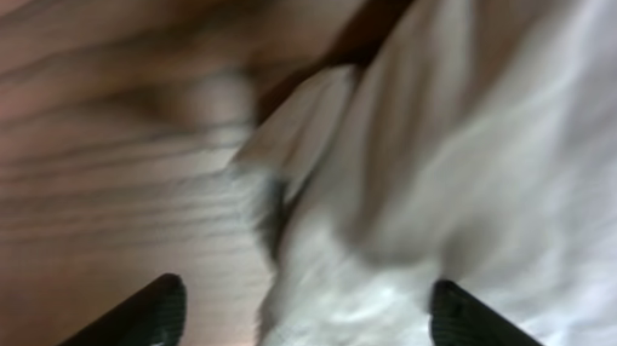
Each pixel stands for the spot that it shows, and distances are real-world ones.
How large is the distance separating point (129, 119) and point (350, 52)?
0.07m

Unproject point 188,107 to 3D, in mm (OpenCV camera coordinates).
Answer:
(-35, -20, 116)

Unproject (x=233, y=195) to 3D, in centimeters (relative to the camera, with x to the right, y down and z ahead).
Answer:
(-2.5, 0.7, 13.2)

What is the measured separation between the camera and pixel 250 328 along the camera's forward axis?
0.544 ft

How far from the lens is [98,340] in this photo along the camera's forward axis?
6.4 cm

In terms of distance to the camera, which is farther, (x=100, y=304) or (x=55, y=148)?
(x=100, y=304)

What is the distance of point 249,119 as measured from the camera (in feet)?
0.39

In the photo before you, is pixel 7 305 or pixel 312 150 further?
pixel 7 305

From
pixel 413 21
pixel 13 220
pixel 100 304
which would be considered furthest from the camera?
pixel 100 304

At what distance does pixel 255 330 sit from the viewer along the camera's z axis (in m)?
0.17

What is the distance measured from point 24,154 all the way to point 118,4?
0.06 metres

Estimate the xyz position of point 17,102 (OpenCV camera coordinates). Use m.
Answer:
(-0.083, -0.020, 0.111)

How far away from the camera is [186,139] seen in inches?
4.77

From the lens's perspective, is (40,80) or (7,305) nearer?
(40,80)

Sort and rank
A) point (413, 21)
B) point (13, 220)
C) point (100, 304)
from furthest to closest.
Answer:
point (100, 304) → point (13, 220) → point (413, 21)

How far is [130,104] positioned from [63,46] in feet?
0.07

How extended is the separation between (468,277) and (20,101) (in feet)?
0.48

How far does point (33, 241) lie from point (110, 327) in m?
0.09

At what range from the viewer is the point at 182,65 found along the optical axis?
0.11m

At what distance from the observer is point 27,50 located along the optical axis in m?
0.10

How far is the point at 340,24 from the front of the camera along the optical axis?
0.355 ft

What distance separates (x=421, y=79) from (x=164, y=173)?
0.08m

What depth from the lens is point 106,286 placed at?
0.15m
